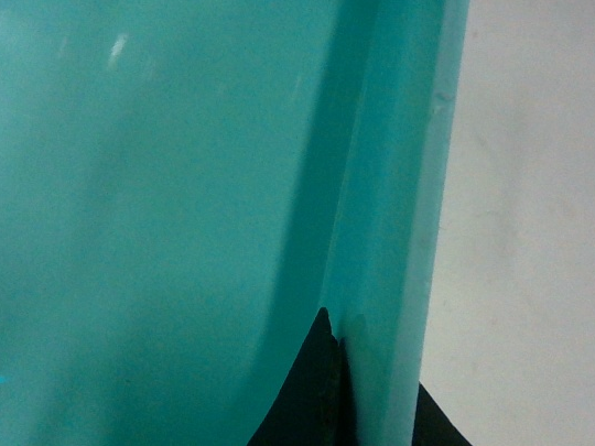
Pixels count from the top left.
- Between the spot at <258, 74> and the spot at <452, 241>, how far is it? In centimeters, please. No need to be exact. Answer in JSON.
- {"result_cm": 10}
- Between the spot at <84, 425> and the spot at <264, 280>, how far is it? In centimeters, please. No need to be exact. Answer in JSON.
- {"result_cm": 8}
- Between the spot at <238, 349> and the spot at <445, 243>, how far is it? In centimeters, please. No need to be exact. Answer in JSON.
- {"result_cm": 9}
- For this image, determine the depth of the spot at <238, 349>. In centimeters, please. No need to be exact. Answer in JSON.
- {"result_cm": 16}
